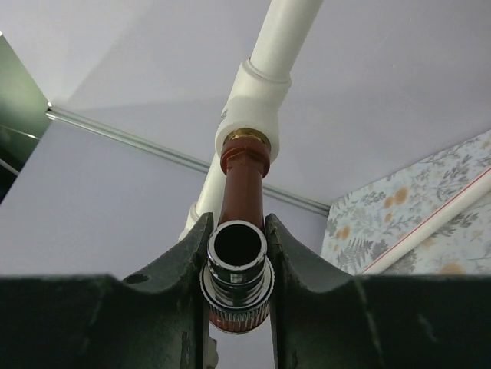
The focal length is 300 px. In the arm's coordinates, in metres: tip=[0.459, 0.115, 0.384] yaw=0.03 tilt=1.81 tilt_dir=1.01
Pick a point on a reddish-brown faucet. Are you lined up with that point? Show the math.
Reddish-brown faucet: at (243, 181)
Going straight down, the gripper lands: right of the picture
Error right in the picture ≈ 0.021 m, after correcting for the viewing angle (in raw pixels, the point is left of the landing spot)
Error up in the picture ≈ -0.007 m
Picture right, in the arm's axes = (cos(yaw), sin(yaw)) = (cos(0.03), sin(0.03)) = (1.000, 0.030)
Picture up, in the arm's axes = (-sin(yaw), cos(yaw)) = (-0.030, 1.000)
Move = error right · picture right + error up · picture up = 0.021 · (1.000, 0.030) + (-0.007) · (-0.030, 1.000) = (0.021, -0.006) m
Target = tip + move = (0.459, 0.115) + (0.021, -0.006) = (0.480, 0.109) m
Length of the move = √(0.021² + (-0.006)²) = 0.022 m
Lined up (within 0.02 m)? 0.022 ≥ 0.02, so no
